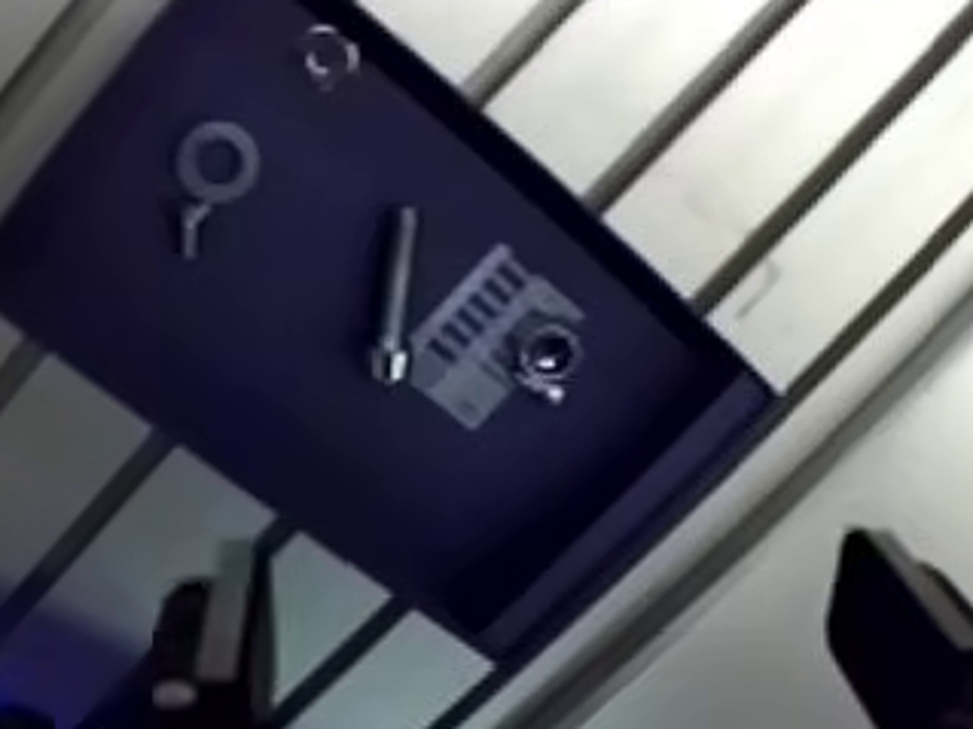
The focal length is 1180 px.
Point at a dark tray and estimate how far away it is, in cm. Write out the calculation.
Pixel: (498, 513)
Edge pixels: (99, 95), (654, 539)
Span in the image = √((654 - 99)² + (539 - 95)²) = 711 px
Real span ≈ 21.4 cm
Distance from the camera = focal length × real span / span in the image = 1180 × 21.4 / 711 = 35.5 cm
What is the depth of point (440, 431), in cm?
36.5
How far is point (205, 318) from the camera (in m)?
0.343
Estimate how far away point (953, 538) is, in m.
0.394
